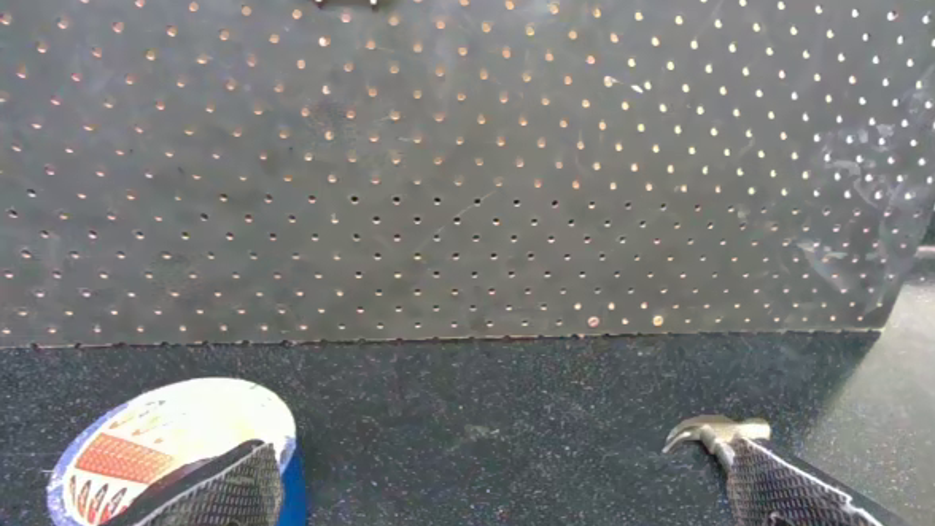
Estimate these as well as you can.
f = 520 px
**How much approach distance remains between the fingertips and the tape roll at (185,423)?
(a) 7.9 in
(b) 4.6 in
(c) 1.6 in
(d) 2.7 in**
(b)

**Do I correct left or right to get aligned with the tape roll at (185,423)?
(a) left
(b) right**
(a)

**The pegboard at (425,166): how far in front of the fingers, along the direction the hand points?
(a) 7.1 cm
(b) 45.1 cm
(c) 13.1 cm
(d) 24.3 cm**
(d)

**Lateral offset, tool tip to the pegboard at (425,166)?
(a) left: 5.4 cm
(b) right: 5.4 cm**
(a)

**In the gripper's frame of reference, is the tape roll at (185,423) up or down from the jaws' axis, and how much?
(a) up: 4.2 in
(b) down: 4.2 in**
(b)

